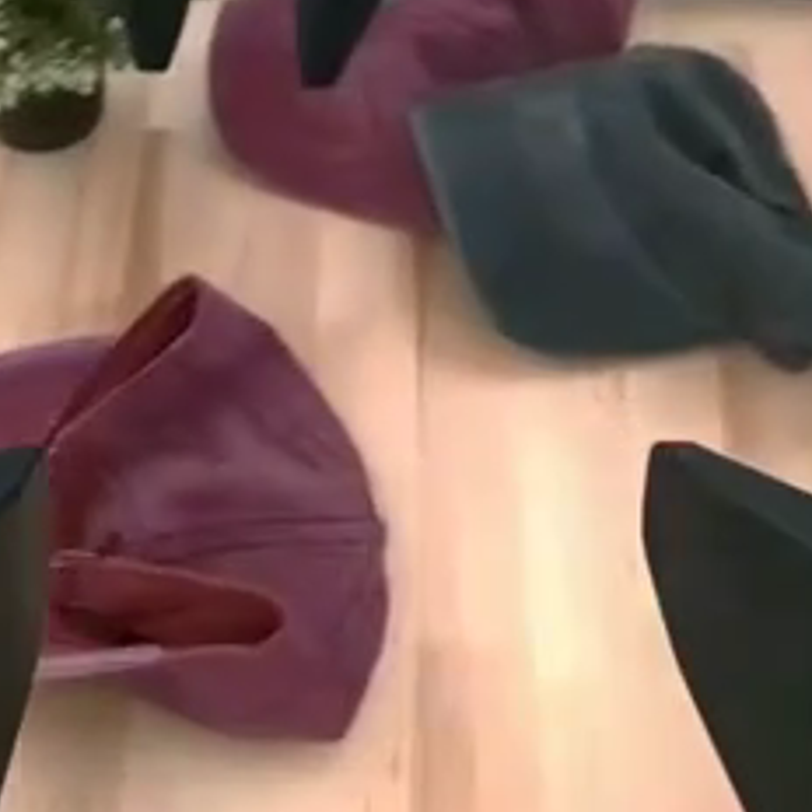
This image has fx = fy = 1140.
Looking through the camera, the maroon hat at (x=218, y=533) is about 451 millimetres away.
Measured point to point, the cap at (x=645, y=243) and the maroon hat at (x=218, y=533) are 226 millimetres apart.
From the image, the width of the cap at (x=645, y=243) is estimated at 161 millimetres.
